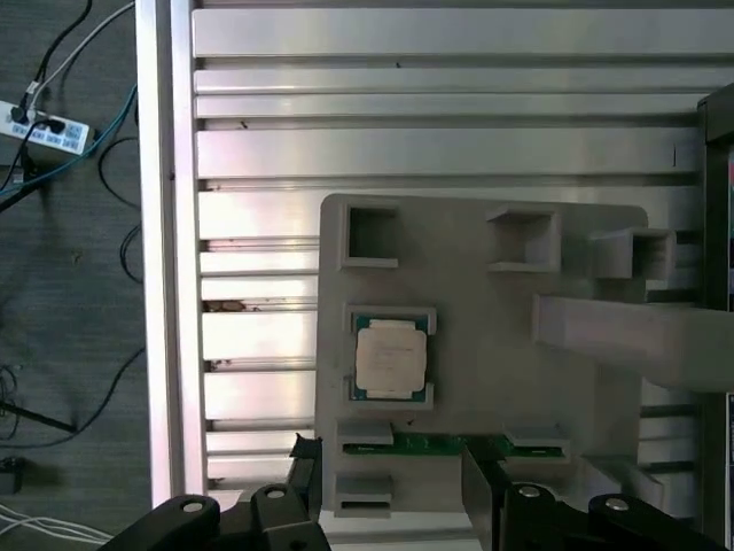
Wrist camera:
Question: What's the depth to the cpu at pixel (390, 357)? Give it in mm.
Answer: Approx. 282 mm

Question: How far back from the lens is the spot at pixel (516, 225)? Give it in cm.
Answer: Approx. 29.5 cm

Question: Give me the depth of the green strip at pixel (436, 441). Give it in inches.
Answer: Approx. 11.6 in

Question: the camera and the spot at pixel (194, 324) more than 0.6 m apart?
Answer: No

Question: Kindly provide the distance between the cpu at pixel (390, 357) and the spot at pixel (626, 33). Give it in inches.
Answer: Approx. 10.5 in

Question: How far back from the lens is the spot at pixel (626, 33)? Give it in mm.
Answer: Approx. 301 mm

